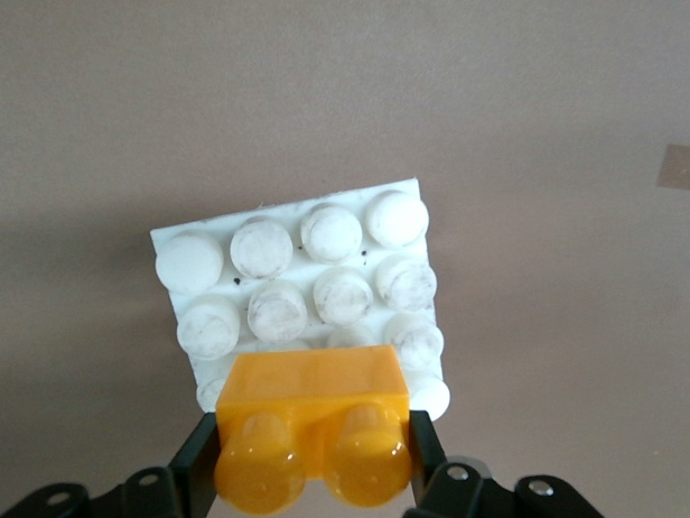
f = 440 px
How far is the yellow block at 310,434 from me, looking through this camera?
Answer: 0.14 meters
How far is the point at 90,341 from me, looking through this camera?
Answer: 0.20 meters
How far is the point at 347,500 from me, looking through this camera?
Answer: 0.13 meters
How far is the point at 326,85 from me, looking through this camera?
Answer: 0.19 meters
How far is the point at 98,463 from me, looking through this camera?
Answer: 0.22 meters
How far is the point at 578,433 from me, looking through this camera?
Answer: 0.27 meters
